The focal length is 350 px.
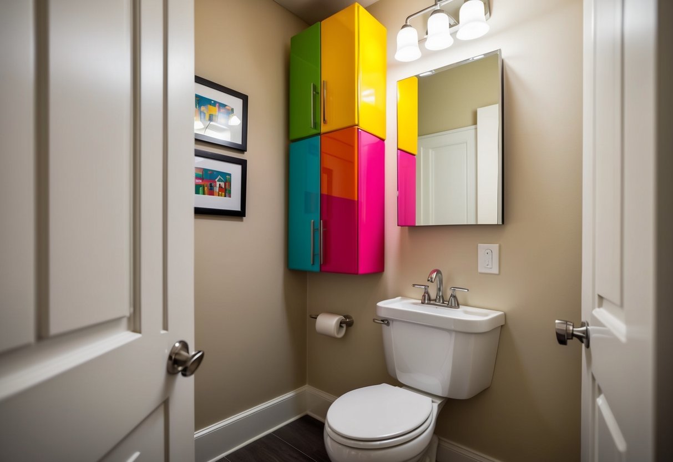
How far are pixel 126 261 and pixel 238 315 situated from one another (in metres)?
1.42

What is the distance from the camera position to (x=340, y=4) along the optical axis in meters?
2.08

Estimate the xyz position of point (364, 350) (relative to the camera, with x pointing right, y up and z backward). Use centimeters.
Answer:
(16, -69, -201)

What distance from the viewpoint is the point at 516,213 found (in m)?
1.52

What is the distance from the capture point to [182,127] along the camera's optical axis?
0.69 m

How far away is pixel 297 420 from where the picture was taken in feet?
7.02

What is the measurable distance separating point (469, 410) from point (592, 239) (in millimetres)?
1150

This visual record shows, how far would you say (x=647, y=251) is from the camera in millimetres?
444

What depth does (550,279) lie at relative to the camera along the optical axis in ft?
4.70

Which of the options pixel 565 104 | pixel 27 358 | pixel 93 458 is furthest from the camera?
pixel 565 104

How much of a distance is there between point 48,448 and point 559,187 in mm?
1658

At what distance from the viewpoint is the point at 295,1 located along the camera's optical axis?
2.08 metres

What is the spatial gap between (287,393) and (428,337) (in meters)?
1.09

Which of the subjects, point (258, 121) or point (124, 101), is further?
point (258, 121)

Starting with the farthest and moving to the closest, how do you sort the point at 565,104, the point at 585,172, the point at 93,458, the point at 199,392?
the point at 199,392, the point at 565,104, the point at 585,172, the point at 93,458

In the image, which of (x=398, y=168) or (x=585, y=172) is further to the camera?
(x=398, y=168)

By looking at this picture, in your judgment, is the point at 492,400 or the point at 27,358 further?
the point at 492,400

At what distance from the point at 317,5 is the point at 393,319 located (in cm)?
188

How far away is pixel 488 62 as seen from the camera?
5.09ft

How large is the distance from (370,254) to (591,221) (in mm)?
1103

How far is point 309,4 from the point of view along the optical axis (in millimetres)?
2102

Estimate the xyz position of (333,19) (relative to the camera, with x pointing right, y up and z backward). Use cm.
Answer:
(-2, 112, -185)

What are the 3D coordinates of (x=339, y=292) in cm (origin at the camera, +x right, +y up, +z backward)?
(2, -38, -213)
